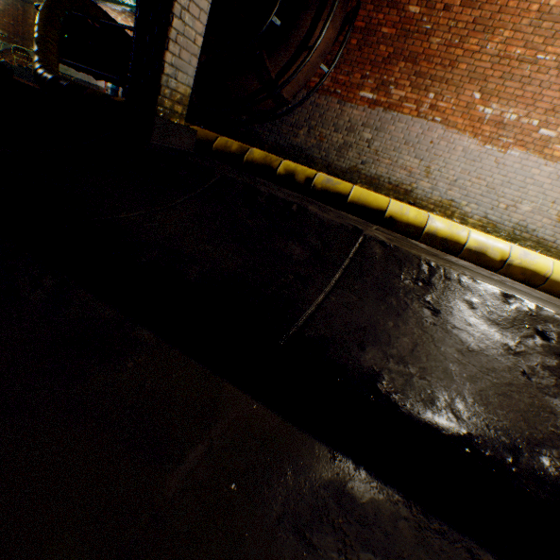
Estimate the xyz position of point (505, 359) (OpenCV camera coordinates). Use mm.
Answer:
(1150, 402, 1558)

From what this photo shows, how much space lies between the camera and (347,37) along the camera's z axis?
6046mm

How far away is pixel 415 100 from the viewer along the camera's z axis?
6150mm

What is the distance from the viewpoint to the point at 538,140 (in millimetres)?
5555

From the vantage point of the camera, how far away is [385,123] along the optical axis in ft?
21.2

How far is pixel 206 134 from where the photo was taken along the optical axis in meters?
4.10

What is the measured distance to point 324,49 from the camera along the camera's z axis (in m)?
5.73

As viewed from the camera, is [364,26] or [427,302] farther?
[364,26]

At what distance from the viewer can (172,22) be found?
8.51ft

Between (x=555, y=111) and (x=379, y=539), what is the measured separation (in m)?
7.45

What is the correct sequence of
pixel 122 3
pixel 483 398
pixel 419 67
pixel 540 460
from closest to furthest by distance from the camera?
pixel 540 460
pixel 483 398
pixel 419 67
pixel 122 3

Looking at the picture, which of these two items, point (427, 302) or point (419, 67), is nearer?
point (427, 302)

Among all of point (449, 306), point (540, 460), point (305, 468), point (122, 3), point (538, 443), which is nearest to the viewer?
point (305, 468)

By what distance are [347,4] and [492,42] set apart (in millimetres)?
2666

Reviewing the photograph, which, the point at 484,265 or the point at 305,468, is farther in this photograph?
the point at 484,265

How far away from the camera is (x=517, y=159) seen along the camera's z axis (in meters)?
5.75

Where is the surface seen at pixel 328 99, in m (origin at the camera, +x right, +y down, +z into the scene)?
(1.10, -4.10, 6.81)

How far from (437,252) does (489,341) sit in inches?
43.5

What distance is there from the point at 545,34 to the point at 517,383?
6554 mm

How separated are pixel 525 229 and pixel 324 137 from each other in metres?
4.57

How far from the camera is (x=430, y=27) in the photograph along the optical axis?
5.56m

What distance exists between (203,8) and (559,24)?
225 inches

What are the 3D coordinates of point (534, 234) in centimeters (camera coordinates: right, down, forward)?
(495, -89, 593)
